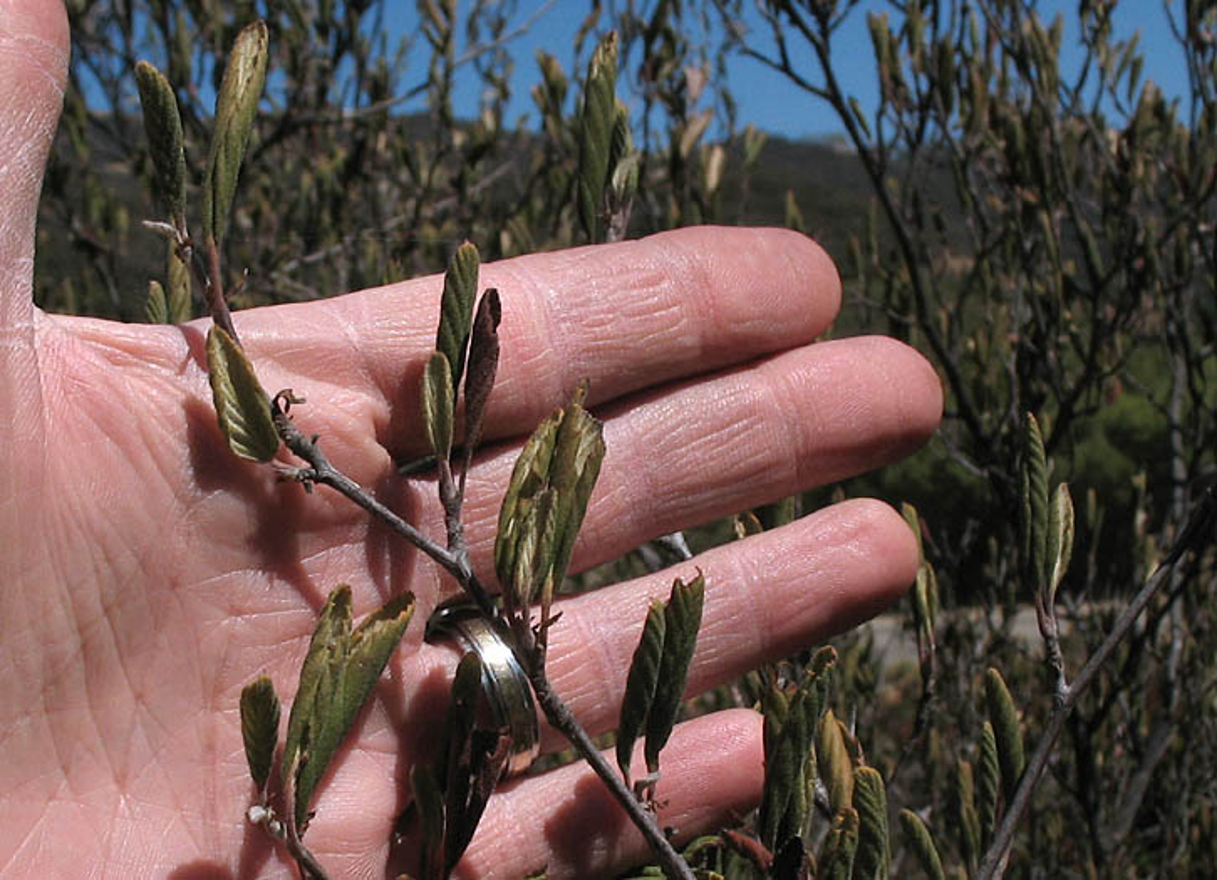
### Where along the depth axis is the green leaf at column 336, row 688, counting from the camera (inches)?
8.2

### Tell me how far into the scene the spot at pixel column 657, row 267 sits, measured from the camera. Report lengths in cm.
27.4

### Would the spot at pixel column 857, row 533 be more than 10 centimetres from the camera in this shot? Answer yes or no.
yes

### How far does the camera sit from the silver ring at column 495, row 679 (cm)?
24.9

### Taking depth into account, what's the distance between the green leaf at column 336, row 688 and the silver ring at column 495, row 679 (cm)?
4.5

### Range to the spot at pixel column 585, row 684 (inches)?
10.7

